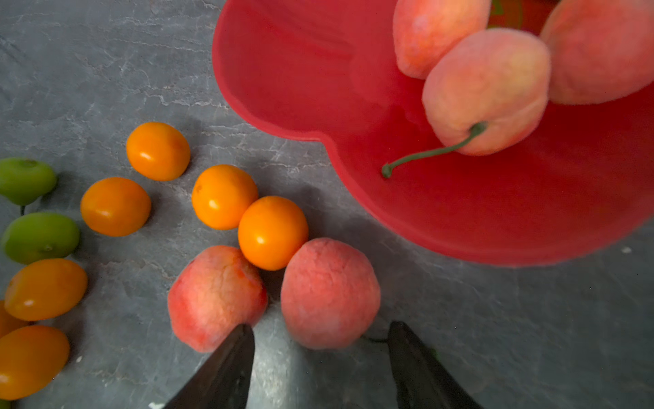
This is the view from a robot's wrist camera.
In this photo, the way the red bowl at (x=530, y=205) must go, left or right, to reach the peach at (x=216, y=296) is left.
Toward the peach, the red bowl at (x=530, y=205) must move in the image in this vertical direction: down.
